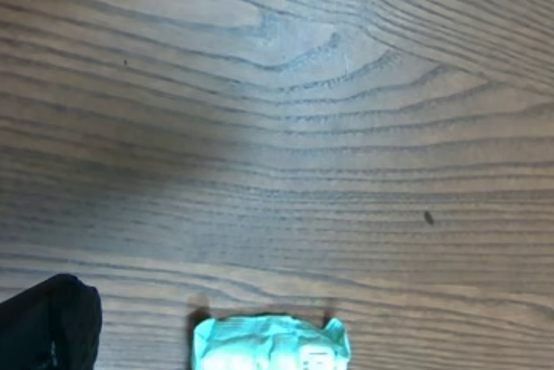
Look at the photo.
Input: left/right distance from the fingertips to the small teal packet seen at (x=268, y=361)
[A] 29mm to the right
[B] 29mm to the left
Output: [B] 29mm to the left
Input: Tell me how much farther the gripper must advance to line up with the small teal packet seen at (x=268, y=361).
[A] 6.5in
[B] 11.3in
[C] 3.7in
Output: [C] 3.7in
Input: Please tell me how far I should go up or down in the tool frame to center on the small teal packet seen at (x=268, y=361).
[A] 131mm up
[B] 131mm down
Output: [B] 131mm down
